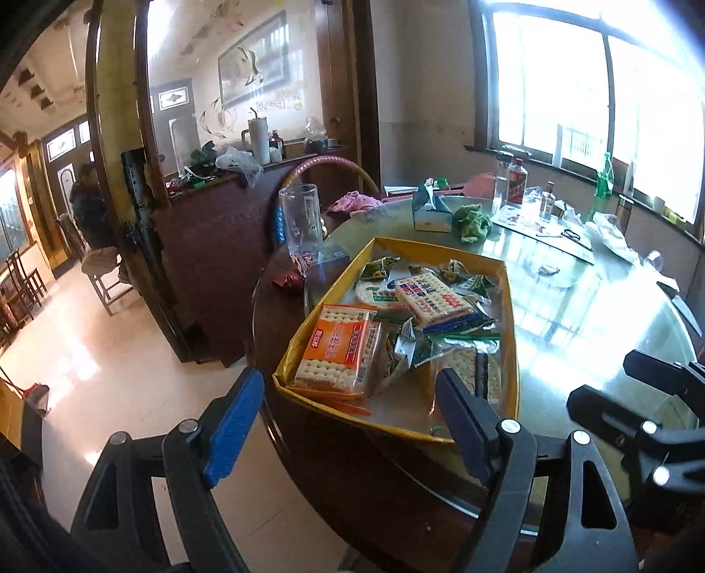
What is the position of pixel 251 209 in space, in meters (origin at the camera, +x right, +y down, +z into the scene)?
(-0.485, -0.443, 1.245)

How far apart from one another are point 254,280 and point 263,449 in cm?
83.4

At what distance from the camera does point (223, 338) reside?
1306mm

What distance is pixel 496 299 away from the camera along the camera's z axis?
0.350m

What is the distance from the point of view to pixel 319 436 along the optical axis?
0.261m

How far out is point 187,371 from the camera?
1.256m

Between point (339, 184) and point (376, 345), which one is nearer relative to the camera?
point (376, 345)

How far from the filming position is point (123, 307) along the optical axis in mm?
1752

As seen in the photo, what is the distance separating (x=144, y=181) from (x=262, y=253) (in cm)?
72.6

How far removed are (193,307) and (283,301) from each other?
976 mm

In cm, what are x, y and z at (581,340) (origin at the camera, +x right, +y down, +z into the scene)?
(36.1, 6.7, 30.3)

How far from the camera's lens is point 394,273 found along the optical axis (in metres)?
0.431

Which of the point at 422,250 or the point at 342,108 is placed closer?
the point at 422,250

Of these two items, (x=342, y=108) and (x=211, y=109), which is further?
(x=342, y=108)

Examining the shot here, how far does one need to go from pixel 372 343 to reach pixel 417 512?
0.615 feet

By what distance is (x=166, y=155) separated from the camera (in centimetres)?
96.1

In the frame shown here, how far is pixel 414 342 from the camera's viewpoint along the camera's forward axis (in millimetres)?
251

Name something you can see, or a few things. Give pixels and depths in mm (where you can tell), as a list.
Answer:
- yellow tray [512,317]: 288 mm
- round glass-topped table [573,317]
